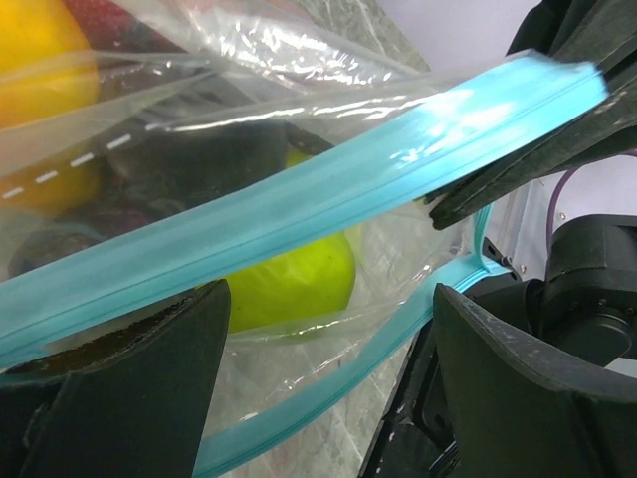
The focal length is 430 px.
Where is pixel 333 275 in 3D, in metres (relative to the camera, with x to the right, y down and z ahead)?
(0.007, 0.015, 0.175)

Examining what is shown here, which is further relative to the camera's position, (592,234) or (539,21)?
(592,234)

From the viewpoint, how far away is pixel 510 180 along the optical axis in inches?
3.47

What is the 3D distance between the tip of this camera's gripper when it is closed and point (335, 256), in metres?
0.030

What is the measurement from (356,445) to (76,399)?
217mm

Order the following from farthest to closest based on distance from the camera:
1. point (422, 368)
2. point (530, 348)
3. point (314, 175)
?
point (422, 368)
point (530, 348)
point (314, 175)

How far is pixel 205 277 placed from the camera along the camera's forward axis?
7.7cm

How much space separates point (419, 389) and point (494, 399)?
219 millimetres

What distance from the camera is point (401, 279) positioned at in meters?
0.326

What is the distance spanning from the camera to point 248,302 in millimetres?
165

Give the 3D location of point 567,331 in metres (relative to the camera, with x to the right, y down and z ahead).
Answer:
(0.146, 0.054, 0.241)

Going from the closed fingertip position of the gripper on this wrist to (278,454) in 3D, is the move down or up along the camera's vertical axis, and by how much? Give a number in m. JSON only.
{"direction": "down", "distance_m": 0.094}

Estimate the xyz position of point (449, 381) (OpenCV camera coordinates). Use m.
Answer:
(0.037, 0.040, 0.119)

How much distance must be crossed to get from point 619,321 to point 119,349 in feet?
0.818

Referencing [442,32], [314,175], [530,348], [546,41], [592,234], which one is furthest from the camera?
[442,32]

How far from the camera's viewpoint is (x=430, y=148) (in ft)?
0.203

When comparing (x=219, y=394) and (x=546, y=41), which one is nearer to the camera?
(x=546, y=41)

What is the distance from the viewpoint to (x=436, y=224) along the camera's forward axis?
0.325 ft

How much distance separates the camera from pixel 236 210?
0.241ft

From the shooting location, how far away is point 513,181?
89mm

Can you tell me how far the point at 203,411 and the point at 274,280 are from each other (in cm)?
5.5

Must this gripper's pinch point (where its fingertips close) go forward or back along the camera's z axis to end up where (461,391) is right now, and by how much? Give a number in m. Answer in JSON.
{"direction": "back", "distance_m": 0.043}

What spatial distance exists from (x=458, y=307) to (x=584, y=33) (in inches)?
2.72

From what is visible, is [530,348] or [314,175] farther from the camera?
[530,348]

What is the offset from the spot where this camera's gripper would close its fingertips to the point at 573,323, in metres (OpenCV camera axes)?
(0.144, 0.030, 0.088)

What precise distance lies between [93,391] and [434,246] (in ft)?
1.060

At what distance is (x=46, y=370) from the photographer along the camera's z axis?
0.076 metres
